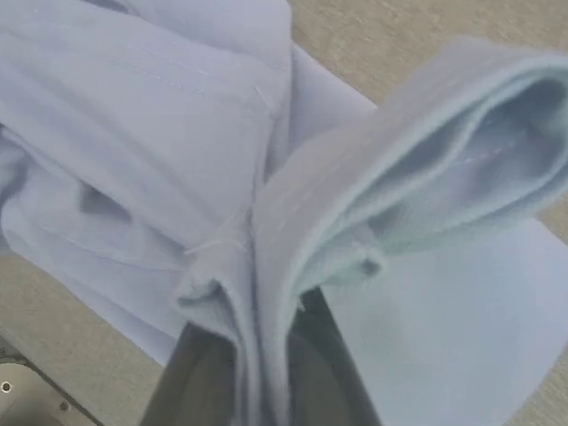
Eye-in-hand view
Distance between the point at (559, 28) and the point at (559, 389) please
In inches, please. Around 6.0 inches
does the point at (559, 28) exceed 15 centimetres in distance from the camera Yep
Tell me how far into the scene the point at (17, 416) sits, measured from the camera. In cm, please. Around 47.3 centimetres
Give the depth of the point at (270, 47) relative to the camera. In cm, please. Around 19.3 centimetres
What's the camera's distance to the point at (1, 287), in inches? Around 9.2 inches
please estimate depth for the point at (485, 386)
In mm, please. Around 196 millimetres
